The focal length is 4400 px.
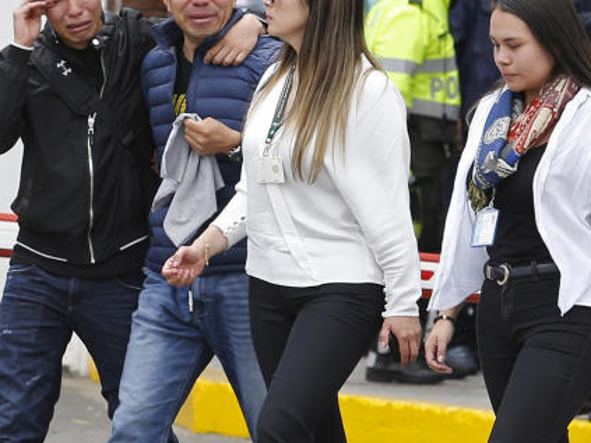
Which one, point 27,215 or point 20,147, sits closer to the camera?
point 27,215

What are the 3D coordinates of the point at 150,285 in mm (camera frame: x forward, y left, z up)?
(12566, 414, -183)

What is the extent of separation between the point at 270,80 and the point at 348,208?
478mm

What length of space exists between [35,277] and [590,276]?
208 cm

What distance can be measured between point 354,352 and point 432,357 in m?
0.22

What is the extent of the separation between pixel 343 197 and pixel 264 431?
0.67 meters

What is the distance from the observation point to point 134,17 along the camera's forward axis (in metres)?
13.0

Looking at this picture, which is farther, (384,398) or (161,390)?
(384,398)

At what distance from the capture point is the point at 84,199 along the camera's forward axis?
1261 centimetres

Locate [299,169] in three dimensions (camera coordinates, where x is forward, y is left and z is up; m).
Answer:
(11.67, -0.01, 0.14)

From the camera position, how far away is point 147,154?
12.8 metres

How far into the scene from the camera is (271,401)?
456 inches

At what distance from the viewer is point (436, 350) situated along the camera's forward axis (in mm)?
11569

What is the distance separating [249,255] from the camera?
12.0 metres

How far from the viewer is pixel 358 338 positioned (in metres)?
11.7

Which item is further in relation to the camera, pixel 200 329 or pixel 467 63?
pixel 467 63

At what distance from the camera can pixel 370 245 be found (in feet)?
38.3

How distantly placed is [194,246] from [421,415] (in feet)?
27.1

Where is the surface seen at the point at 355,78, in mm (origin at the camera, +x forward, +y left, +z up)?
(11765, -161, 381)

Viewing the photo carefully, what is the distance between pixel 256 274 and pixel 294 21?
2.27ft

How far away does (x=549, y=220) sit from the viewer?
11314 millimetres
